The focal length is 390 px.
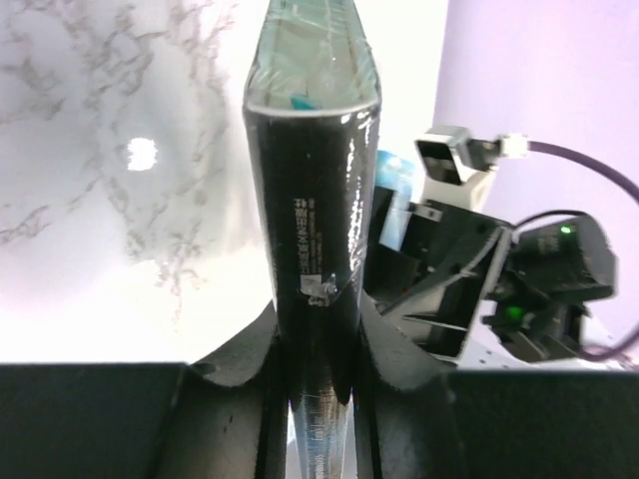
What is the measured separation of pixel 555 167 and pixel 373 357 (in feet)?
2.561

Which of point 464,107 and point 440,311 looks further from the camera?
point 464,107

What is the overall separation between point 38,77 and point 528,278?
13.84 inches

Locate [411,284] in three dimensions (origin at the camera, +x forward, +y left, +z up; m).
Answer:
(0.322, -0.071, -0.036)

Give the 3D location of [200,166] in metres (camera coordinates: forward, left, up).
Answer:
(0.293, 0.094, 0.056)

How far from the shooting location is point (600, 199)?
69.3 cm

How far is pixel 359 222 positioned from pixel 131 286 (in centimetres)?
23.6

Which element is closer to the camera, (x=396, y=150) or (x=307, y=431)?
(x=307, y=431)

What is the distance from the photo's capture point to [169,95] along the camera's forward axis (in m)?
0.259

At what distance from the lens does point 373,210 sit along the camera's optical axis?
0.342 meters

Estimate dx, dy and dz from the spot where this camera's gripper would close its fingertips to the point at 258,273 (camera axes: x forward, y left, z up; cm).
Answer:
(22.8, 6.3, -1.3)

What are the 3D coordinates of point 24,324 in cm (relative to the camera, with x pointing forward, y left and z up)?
(20.8, 16.2, -4.5)

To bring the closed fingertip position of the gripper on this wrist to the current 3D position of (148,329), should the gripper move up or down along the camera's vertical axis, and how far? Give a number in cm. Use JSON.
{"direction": "down", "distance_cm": 4.5}

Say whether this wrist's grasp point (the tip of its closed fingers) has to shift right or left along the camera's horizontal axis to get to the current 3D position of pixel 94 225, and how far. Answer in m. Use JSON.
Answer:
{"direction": "left", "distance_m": 0.136}

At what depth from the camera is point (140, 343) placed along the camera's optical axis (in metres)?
0.274

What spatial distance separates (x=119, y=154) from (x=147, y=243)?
0.062 meters

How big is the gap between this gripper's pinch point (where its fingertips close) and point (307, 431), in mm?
53

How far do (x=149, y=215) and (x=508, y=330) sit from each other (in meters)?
0.320

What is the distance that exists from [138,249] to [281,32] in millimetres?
232

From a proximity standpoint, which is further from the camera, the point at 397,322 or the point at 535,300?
the point at 535,300

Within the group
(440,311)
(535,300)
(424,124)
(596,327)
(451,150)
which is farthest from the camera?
(424,124)

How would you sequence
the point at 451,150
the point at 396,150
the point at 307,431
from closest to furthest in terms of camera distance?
the point at 307,431
the point at 451,150
the point at 396,150

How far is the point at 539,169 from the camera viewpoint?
0.733 m

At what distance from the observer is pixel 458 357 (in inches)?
10.63

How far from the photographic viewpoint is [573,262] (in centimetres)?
28.7

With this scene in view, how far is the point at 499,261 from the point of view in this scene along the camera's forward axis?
26.0cm

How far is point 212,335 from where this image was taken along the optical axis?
0.337 metres
